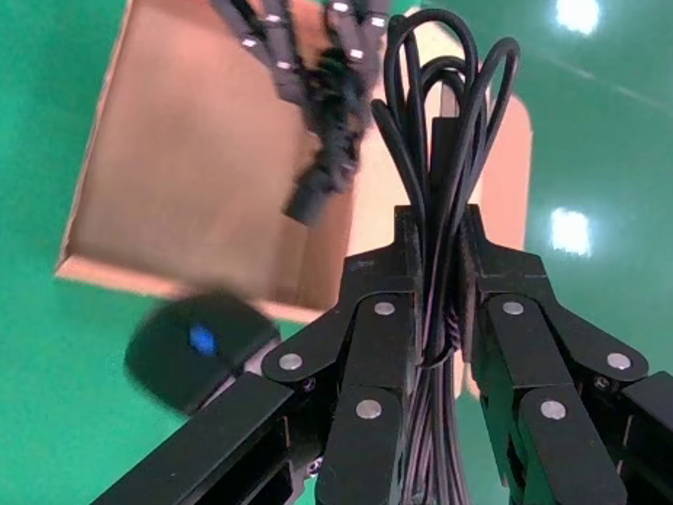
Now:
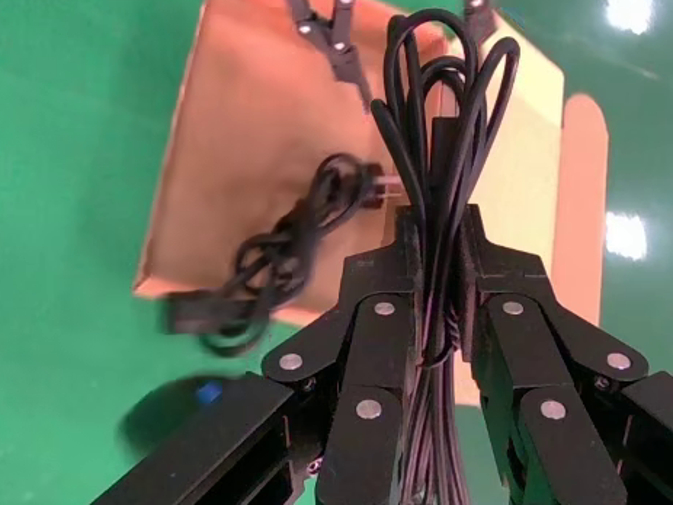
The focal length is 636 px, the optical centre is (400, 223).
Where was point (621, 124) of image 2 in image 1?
[552, 123]
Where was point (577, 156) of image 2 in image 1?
[510, 152]
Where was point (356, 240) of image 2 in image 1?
[283, 233]
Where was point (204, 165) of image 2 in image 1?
[131, 156]
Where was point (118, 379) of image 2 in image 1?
[40, 368]
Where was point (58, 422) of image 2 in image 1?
out of view
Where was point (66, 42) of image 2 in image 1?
out of view
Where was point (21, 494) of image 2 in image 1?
out of view
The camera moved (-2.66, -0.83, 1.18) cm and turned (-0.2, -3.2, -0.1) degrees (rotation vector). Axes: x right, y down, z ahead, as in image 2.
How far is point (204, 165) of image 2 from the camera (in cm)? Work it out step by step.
In image 1: (131, 156)
Lens distortion: small
Corrected for the turn = (131, 156) rotated by (0.2, 3.2, 0.1) degrees = (172, 155)
Parallax in x = 172 - 204 = -32 px
Pixels from centre = 172 - 400 = -228 px
Depth = (focal length * move right - pixels from centre * move ahead) / parallax = (636 * (-2.66) - (-228) * 1.18) / (-32) = (-1691.76 - (-269.04)) / (-32) = -1422.72 / (-32) = 44.5 cm
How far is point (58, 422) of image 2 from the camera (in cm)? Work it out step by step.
In image 1: out of view, so can't triangulate
Estimated depth: about 36.7 cm
